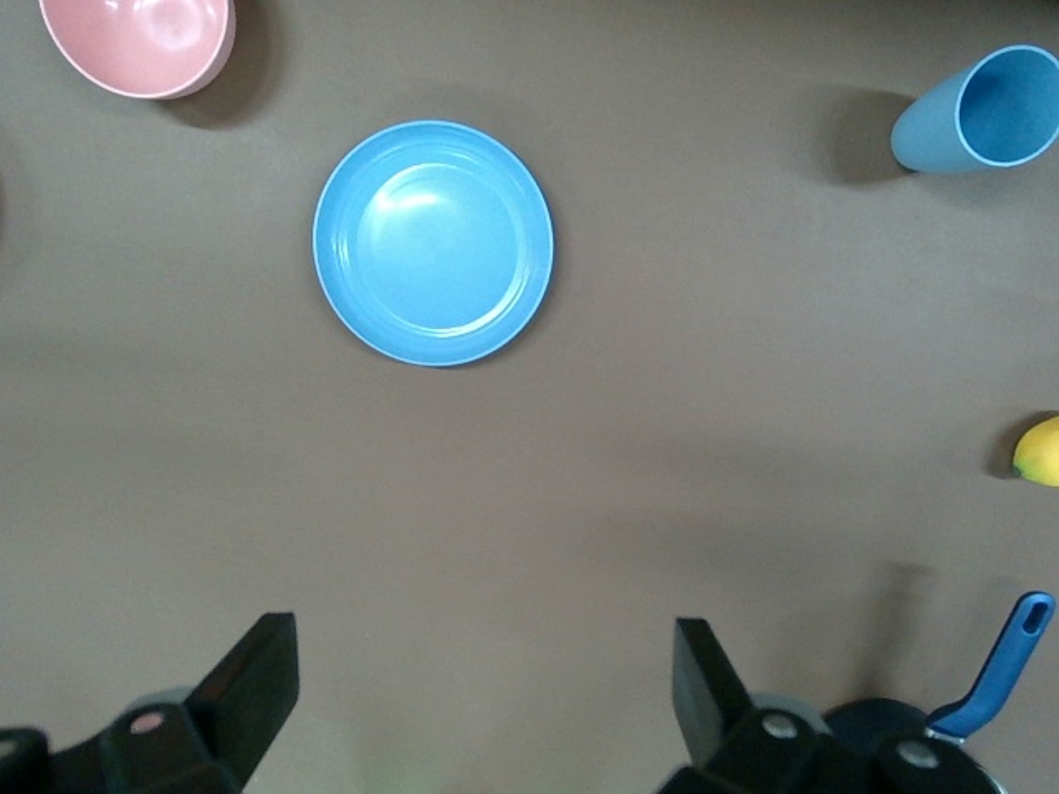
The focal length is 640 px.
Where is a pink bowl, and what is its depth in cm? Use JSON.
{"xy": [138, 43], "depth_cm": 50.5}
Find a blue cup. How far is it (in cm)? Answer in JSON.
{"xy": [977, 110], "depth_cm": 51.0}
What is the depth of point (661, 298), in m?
0.564
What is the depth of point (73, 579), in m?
0.612
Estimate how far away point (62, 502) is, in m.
0.596
